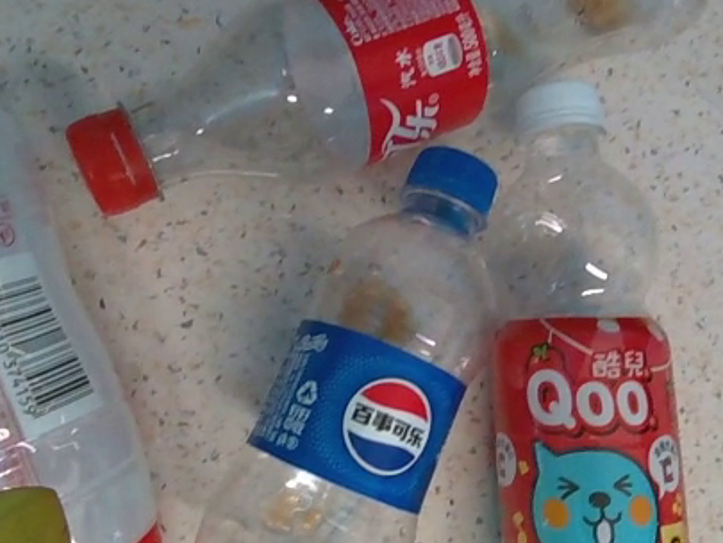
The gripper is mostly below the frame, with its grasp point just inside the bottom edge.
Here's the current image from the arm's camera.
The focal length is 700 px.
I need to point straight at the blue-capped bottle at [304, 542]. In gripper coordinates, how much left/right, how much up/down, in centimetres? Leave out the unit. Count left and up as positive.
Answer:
[+2.5, -7.8]
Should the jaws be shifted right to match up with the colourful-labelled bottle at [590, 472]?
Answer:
Yes.
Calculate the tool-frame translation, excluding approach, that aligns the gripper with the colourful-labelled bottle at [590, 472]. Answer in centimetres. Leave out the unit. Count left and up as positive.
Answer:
[-5.9, -7.6]
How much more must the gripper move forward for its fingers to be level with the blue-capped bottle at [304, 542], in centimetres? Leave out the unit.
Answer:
6.7
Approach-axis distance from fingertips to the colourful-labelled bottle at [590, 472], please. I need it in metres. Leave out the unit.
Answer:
0.093
